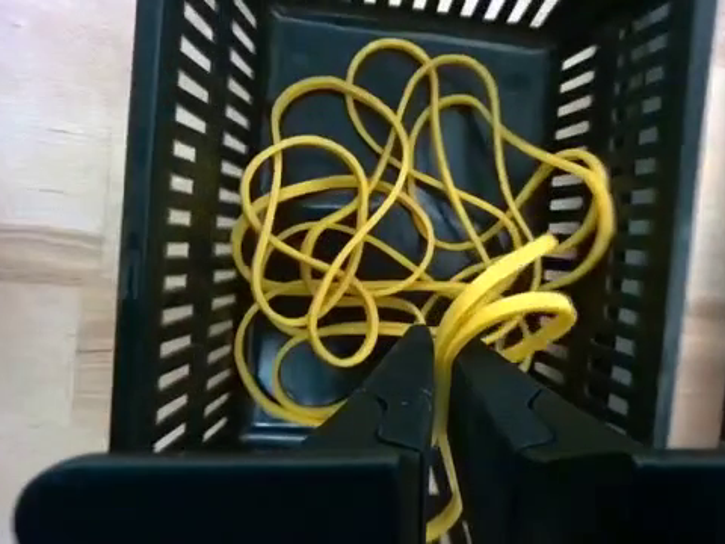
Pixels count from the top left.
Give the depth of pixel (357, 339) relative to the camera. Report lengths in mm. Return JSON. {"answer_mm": 149}
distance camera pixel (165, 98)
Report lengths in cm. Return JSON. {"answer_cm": 9.8}
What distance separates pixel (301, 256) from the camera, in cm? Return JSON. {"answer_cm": 13.4}
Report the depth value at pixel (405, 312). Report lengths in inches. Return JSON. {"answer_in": 5.7}
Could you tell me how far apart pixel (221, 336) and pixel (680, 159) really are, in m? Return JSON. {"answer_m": 0.118}
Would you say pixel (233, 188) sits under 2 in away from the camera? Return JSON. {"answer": false}
